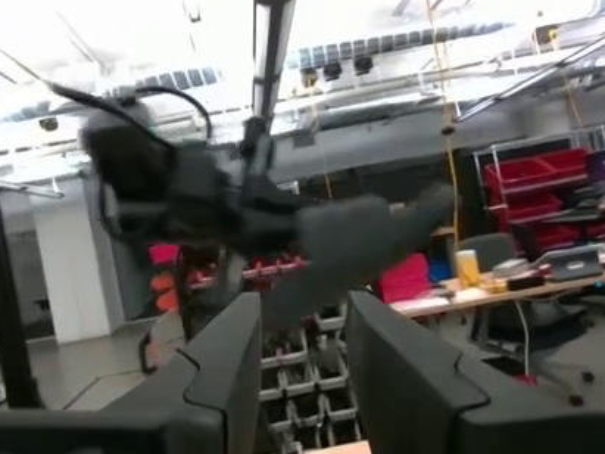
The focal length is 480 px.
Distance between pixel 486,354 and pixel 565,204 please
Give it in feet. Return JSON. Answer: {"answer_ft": 9.4}
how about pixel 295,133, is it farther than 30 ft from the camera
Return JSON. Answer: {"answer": false}
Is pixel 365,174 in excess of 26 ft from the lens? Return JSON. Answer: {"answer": false}
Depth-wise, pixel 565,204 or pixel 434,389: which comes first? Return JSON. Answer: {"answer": "pixel 434,389"}
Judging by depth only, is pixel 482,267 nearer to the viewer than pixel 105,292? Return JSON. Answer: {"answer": true}
